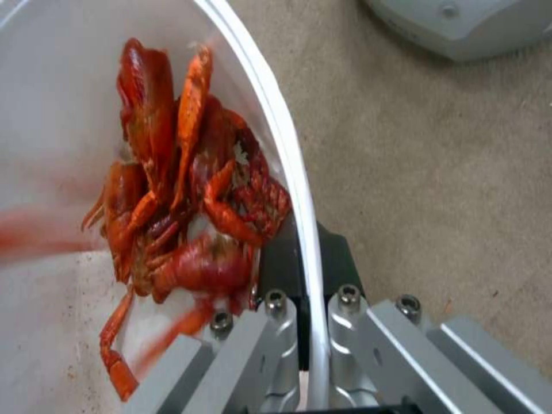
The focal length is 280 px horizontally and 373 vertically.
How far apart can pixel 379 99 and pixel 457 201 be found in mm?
250

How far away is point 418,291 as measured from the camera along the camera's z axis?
646mm

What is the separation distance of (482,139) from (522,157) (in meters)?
0.073

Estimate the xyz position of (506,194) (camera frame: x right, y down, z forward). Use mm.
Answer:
(465, -19, 564)

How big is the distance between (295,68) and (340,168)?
0.832 ft

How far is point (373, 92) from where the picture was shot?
0.696 m

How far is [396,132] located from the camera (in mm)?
665

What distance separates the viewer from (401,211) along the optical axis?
653 mm

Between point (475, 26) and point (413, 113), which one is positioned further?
point (413, 113)

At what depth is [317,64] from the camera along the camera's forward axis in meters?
0.765

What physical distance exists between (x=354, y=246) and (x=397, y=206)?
0.419 ft

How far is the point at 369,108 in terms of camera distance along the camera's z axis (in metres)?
0.700

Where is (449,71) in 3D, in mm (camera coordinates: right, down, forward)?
(383, -227, 618)

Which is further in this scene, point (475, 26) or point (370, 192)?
point (370, 192)

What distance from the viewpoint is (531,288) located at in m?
0.554

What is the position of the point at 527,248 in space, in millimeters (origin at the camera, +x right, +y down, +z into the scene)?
(501, 62, 557)

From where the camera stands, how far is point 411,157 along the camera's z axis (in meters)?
0.647

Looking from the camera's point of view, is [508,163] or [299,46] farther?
[299,46]

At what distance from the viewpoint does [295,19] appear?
31.38 inches

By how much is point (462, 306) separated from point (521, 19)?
0.424m

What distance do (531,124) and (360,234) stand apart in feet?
1.226
